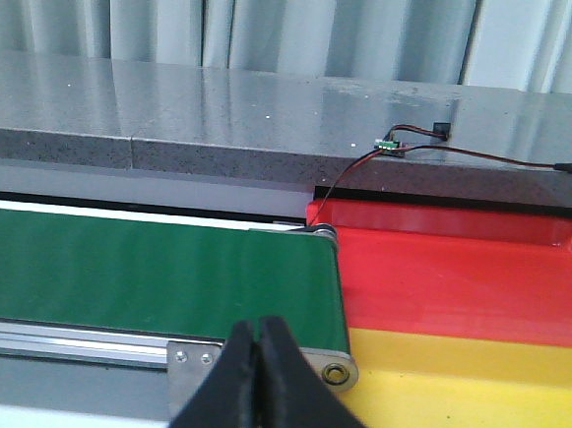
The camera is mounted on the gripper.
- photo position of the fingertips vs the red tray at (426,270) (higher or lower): Lower.
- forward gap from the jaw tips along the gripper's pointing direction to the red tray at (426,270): 36.7 centimeters.
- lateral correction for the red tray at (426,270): Right.
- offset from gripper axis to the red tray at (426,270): Right by 17.6 centimeters and down by 15.4 centimeters.
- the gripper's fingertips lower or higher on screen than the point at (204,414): Higher.
